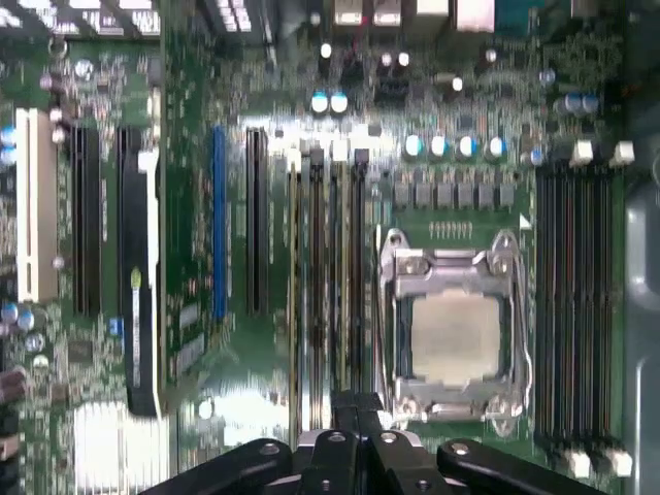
(1) Is the breadth of the silver processor smaller than 8 centimetres? Answer yes or no.
Solution: Yes.
(2) Give me the depth of the silver processor. I need it in centimetres. No need to be exact. Don't use digits.
Solution: Twenty centimetres.
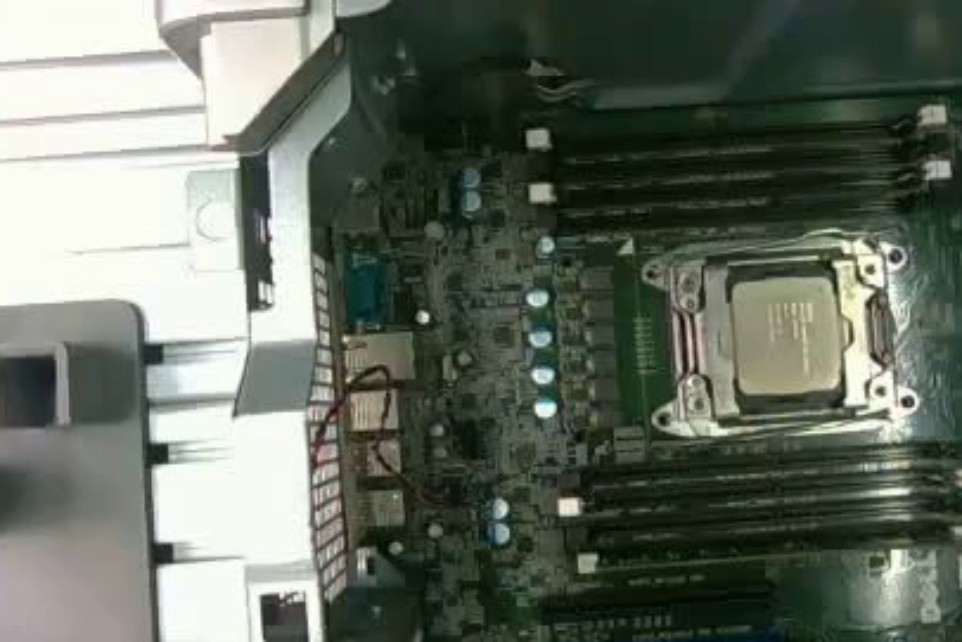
(3) Give me the depth of the silver processor. I need it in centimetres. No need to be exact. Don't use digits.
Solution: Thirty-five centimetres.
